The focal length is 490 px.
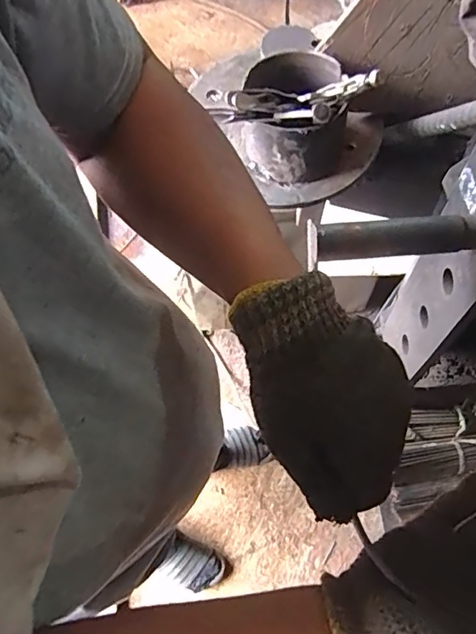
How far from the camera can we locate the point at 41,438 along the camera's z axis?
0.670 ft

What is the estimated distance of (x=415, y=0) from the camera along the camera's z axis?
21.30 inches

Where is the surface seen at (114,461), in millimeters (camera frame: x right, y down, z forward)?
(-72, 91, 298)

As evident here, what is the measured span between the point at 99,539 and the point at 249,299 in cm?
17.7

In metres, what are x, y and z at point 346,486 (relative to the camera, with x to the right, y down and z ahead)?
(0.066, 0.103, 0.277)

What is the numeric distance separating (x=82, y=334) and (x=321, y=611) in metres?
0.210

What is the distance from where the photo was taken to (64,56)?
0.905ft

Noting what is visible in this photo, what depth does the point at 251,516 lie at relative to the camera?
3.944 feet

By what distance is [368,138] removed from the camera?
1.942 feet

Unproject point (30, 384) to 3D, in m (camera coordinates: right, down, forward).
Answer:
(-0.079, 0.029, 0.199)

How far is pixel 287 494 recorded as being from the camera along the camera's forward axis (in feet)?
3.979

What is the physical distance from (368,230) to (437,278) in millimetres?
167

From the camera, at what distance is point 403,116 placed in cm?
59.4

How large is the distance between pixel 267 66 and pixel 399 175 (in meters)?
0.227

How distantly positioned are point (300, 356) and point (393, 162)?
49.4 centimetres

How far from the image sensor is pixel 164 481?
1.121 ft

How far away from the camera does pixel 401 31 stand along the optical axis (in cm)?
55.6

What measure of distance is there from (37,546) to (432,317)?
20.74 inches
